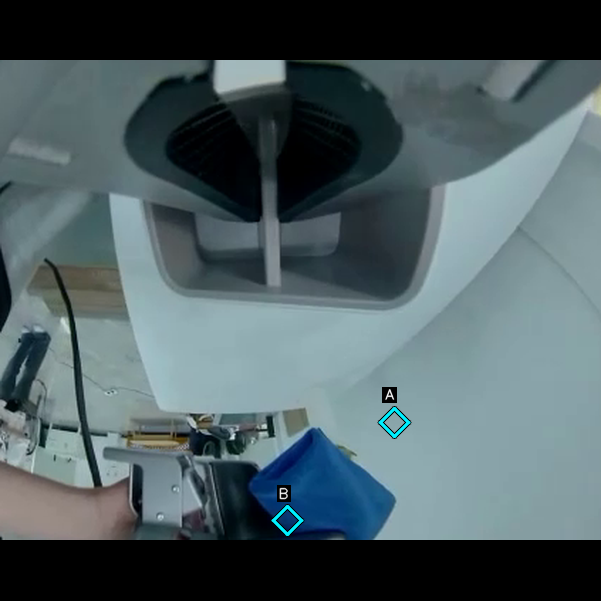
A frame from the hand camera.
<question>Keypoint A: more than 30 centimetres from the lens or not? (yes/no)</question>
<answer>Yes</answer>
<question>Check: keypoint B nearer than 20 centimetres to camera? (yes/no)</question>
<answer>Yes</answer>
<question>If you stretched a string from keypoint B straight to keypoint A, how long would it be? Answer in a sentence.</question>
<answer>Going straight from keypoint B to keypoint A covers 71.0 centimetres.</answer>
